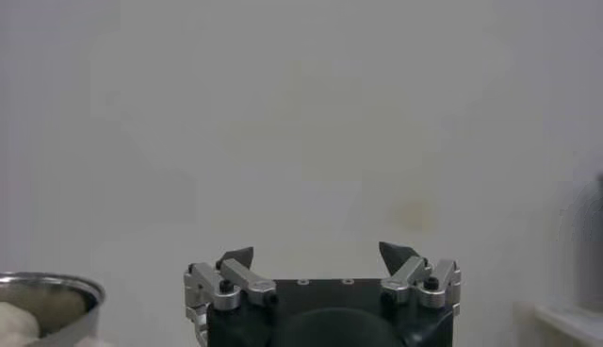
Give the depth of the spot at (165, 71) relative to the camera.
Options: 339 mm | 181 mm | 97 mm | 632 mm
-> 632 mm
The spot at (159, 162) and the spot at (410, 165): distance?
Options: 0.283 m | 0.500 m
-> 0.500 m
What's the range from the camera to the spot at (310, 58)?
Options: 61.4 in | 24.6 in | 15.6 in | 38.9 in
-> 24.6 in
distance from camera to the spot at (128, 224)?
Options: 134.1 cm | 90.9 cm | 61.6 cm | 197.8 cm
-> 61.6 cm
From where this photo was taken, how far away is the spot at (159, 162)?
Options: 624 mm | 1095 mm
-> 624 mm
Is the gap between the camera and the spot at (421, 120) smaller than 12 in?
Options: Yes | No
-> No
